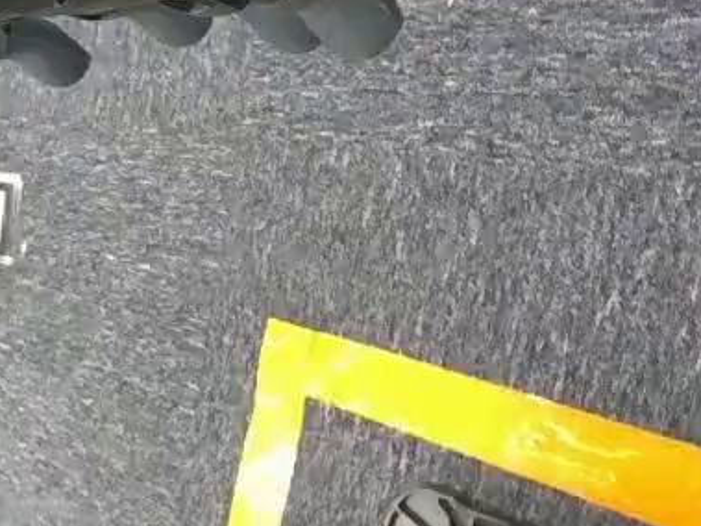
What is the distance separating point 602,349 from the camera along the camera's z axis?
1.411 feet

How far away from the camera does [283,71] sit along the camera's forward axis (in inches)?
20.88

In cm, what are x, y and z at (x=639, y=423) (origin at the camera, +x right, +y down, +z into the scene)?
(13.6, 7.8, 42.0)

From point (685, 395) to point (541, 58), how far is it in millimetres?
184

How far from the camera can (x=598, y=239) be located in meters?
0.436

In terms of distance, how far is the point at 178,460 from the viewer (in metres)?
0.549

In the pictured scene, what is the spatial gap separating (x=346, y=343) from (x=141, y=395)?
173 millimetres

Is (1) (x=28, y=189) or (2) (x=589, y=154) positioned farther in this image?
(1) (x=28, y=189)

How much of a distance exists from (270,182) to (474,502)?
232 millimetres

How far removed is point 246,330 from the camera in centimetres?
52.9

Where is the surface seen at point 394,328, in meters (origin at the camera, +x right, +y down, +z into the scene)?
(0.023, 0.039, 0.481)

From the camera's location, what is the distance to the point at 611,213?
1.424 feet

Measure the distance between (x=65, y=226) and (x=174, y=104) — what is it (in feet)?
0.455

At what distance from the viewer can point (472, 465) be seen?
17.85 inches

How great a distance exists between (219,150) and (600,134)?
0.240 m

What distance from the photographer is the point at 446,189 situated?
474 millimetres

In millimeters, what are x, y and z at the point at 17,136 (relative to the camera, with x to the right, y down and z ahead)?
(-283, -110, 652)

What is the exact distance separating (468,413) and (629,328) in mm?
92

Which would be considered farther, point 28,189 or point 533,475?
point 28,189

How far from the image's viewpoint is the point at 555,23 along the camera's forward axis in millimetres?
454
